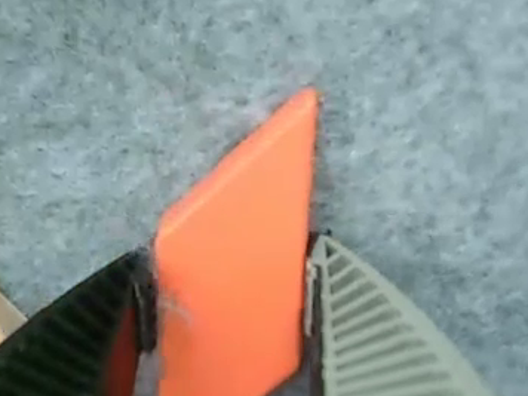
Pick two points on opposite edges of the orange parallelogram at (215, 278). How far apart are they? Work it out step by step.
True span ≈ 2.5 cm
Endpoints: (158, 274), (303, 285)
Span in pixels = √((303 − 158)² + (285 − 274)²) = 145 px
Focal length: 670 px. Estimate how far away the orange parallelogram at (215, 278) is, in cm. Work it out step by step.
Depth = focal length × true span / span in pixels = 670 × 2.5 / 145 = 11.6 cm
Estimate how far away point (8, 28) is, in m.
0.114
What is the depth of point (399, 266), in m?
0.121
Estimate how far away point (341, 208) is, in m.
0.119
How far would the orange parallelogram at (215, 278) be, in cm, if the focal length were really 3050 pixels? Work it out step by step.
Depth = focal length × true span / span in pixels = 3050 × 2.5 / 145 = 52.6 cm
